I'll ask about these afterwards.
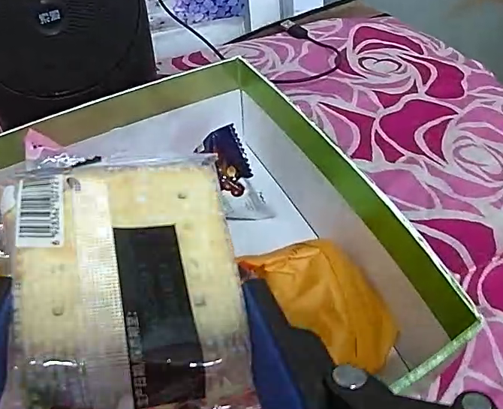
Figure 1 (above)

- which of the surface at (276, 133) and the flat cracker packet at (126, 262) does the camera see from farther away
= surface at (276, 133)
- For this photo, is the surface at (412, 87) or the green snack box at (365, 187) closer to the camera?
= green snack box at (365, 187)
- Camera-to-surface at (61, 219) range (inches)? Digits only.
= 4.5
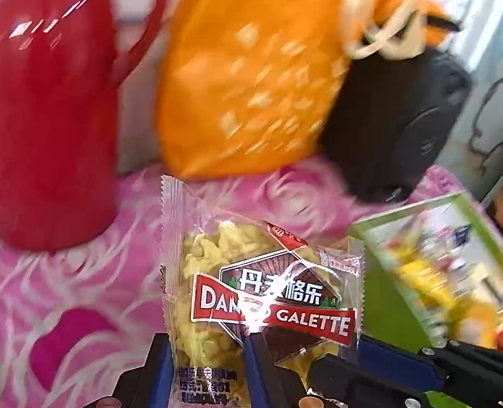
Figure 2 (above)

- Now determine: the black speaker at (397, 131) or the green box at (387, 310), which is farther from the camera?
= black speaker
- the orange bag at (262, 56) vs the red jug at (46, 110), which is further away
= orange bag
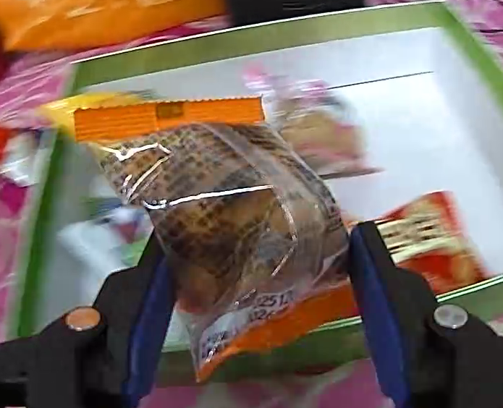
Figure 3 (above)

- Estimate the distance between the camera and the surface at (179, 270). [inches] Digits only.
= 4.1
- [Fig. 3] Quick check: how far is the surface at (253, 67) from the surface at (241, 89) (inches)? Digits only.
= 0.8
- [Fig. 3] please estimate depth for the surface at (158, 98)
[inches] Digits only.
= 12.6
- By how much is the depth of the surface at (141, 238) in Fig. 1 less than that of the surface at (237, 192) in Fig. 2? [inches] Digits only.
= 9.6
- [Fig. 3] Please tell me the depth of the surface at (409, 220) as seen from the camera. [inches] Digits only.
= 8.1
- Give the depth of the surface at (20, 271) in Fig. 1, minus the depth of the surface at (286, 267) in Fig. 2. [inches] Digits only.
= -1.4
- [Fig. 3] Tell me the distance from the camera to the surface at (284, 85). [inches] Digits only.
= 10.8
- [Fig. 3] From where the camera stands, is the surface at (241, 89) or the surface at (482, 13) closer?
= surface at (241, 89)
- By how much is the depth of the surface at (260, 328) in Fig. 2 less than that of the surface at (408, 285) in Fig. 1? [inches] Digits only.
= 2.6
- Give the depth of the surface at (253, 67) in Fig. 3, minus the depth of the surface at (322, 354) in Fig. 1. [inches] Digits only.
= 8.5
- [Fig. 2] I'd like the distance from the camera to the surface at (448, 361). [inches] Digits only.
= 5.2
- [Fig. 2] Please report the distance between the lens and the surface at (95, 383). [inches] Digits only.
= 7.0
